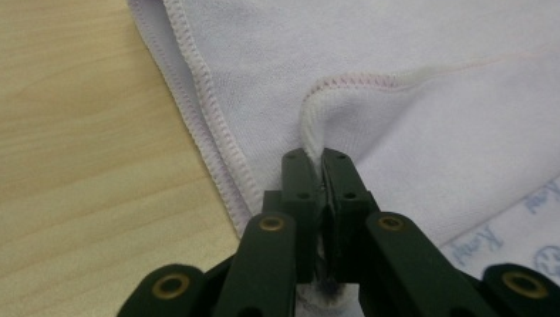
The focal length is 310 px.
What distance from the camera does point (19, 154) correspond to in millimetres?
104

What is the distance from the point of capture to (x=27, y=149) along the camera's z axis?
105 millimetres

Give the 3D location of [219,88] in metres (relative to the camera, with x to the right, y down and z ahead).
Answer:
(-0.021, -0.025, 0.109)

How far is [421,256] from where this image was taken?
0.192 ft

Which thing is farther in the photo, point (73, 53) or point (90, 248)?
point (73, 53)

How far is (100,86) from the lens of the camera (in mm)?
124

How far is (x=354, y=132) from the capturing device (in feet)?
0.398

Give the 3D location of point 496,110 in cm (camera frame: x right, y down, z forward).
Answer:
(11.8, -2.6, 16.5)

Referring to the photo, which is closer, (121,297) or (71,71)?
(121,297)

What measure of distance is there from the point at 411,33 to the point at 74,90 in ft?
0.570

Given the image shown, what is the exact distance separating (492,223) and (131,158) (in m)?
0.136

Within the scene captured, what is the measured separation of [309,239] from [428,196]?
5.9 cm

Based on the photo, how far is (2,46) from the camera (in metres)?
0.124

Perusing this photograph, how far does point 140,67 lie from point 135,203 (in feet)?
0.199

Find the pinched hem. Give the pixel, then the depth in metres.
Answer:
(310, 130), 0.110 metres

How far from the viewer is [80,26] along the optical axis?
0.137 metres

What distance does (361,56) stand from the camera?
0.157m
